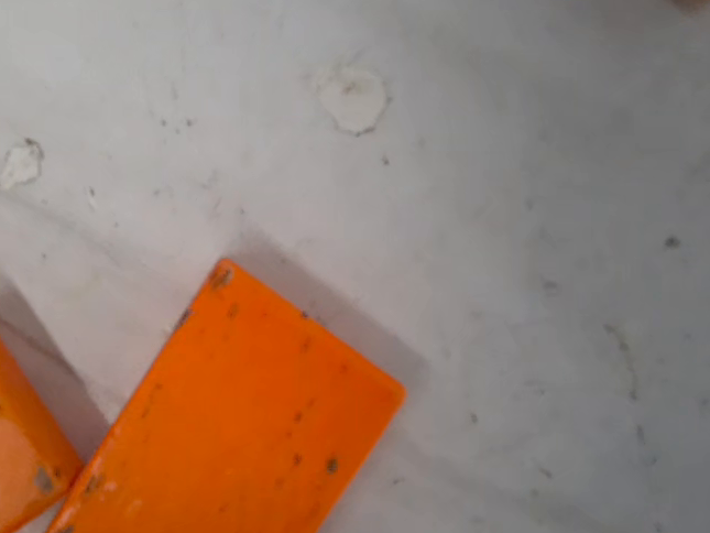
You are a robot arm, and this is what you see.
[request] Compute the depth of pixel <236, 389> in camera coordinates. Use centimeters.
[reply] 8.9
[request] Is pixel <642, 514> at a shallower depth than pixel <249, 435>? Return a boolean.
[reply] False
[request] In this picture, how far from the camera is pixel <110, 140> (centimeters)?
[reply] 10.1
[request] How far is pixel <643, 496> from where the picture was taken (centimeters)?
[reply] 11.5
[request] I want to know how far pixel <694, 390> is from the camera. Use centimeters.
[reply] 11.6
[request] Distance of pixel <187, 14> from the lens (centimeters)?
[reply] 10.3
